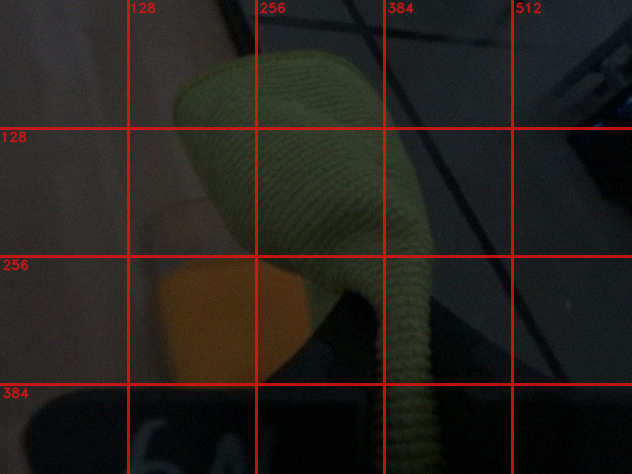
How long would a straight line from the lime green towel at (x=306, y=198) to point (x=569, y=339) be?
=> approximately 2.06 meters
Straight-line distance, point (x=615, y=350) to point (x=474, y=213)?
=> approximately 0.89 meters
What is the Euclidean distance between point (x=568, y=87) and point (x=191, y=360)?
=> approximately 3.28 meters
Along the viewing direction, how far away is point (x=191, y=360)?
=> approximately 0.26 meters
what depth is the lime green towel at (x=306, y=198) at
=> approximately 0.10 meters
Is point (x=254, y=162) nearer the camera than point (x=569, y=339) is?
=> yes
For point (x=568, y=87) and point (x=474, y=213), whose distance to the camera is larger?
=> point (x=568, y=87)
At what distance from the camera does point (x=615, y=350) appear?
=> approximately 1.87 meters
